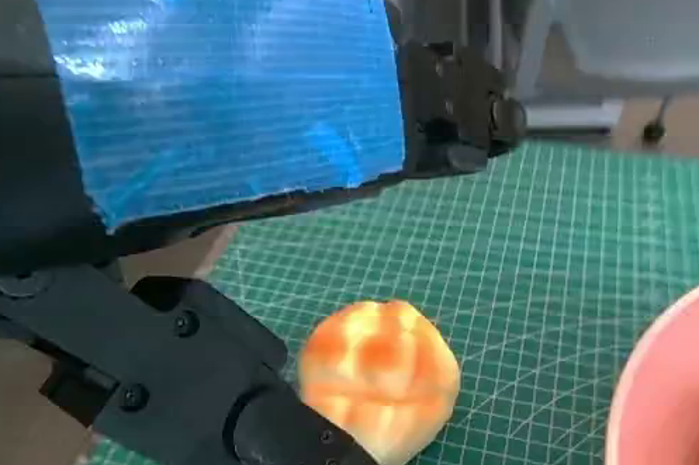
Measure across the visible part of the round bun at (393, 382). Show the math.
Real size ≈ 7.1 cm
Opposite edges: (321, 322), (443, 425)
Size in the image = √((443 − 321)² + (425 − 322)²) = 160 px
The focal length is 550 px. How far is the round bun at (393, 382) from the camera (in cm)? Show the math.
Distance from the camera = focal length × real size ÷ size in the image = 550 × 7.1 ÷ 160 = 24.4 cm
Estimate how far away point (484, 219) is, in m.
0.361
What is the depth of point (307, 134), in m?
0.073
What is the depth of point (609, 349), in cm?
29.3
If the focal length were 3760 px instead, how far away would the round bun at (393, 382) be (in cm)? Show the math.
Distance from the camera = focal length × real size ÷ size in the image = 3760 × 7.1 ÷ 160 = 166.8 cm
